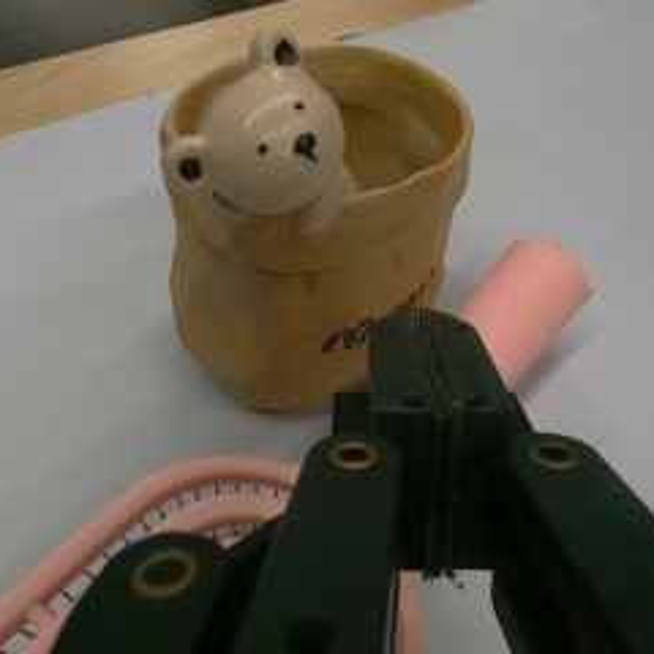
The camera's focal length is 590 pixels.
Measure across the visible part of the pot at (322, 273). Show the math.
Real span ≈ 10.4 cm
Opposite edges: (257, 408), (337, 48)
Span in pixels = √((337 - 257)² + (408 - 48)²) = 369 px
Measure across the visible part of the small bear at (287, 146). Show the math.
Real span ≈ 3.2 cm
Opposite edges: (219, 93), (347, 193)
Span in pixels = √((347 - 219)² + (193 - 93)²) = 162 px
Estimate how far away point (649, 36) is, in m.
0.37
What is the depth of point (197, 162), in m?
0.11
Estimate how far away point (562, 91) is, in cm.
31.6
